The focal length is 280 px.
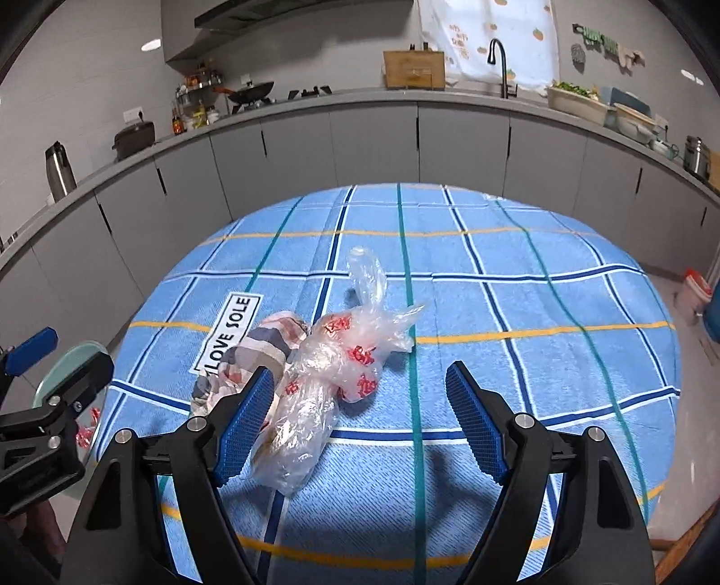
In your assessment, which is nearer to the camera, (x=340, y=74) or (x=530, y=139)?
(x=530, y=139)

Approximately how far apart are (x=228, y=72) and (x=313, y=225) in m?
2.212

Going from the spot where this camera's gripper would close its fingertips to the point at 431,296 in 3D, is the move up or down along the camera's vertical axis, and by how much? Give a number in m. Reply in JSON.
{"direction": "up", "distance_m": 0.035}

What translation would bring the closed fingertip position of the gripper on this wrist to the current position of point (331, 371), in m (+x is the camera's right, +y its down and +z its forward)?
(-0.014, 0.004, 0.013)

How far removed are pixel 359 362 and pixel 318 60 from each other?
79.55 inches

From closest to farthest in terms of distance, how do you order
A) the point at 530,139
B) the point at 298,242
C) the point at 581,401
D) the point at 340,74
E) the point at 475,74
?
the point at 581,401 < the point at 298,242 < the point at 530,139 < the point at 475,74 < the point at 340,74

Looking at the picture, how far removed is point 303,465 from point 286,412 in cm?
2.9

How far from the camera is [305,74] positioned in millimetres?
1432

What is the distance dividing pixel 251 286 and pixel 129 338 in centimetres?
15.2

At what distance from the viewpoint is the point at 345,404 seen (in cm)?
17.2

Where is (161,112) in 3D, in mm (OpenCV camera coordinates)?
(-1455, -1370, 1347)

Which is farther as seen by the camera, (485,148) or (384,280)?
(485,148)

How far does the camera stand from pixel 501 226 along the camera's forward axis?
0.314 m

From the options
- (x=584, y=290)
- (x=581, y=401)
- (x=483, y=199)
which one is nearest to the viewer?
(x=581, y=401)

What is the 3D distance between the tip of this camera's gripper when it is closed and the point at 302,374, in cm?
3.3

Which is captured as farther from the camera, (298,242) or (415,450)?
(298,242)

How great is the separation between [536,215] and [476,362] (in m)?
0.275

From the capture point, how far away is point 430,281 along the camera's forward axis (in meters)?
0.261

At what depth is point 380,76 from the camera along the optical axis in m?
1.359

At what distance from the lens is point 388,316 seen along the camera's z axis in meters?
0.168

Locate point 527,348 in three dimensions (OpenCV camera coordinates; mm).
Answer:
(133, 41, 184)

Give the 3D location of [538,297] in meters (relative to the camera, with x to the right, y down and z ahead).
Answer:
(0.174, 0.002, 0.224)

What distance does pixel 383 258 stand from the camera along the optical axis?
11.47 inches

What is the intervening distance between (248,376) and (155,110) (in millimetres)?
2291

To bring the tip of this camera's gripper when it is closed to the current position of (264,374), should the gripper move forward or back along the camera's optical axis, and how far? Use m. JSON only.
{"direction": "back", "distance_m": 0.022}

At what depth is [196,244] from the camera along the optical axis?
1.481 meters

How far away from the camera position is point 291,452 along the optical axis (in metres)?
0.116
